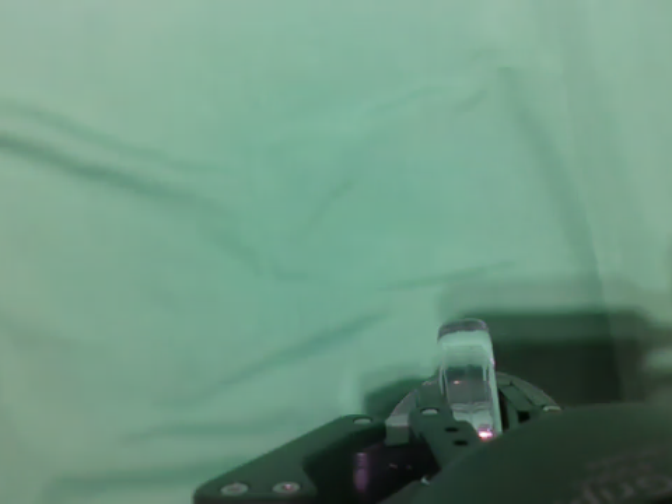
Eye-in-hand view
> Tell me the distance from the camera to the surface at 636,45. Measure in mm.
320 mm
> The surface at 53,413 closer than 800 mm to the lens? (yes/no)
Yes
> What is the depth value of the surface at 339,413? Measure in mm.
344 mm
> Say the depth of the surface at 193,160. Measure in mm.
348 mm
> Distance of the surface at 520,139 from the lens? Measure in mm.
328 mm
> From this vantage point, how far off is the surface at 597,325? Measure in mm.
328 mm
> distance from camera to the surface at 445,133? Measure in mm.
332 mm
